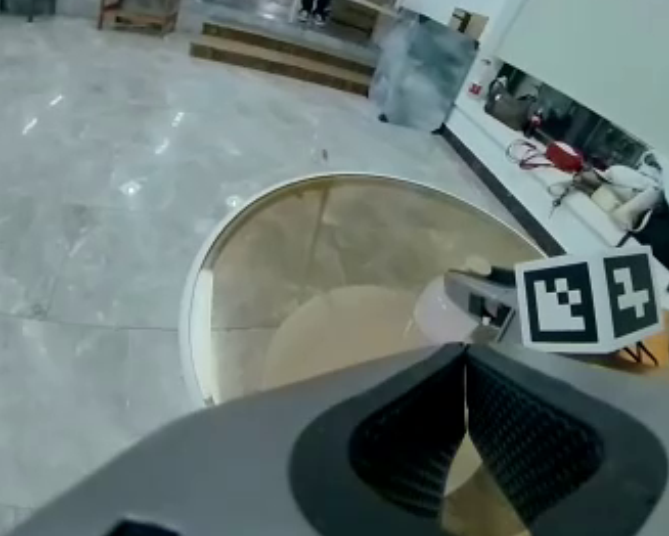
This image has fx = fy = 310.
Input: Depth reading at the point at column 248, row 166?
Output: around 1.27 m
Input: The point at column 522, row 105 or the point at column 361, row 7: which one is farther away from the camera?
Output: the point at column 361, row 7
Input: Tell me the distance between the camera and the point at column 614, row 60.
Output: around 0.90 m
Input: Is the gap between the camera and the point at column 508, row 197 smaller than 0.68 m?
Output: nope
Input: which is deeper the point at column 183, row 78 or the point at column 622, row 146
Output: the point at column 183, row 78
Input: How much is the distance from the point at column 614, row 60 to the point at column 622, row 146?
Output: around 0.52 m
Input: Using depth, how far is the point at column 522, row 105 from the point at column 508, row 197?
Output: around 0.63 m
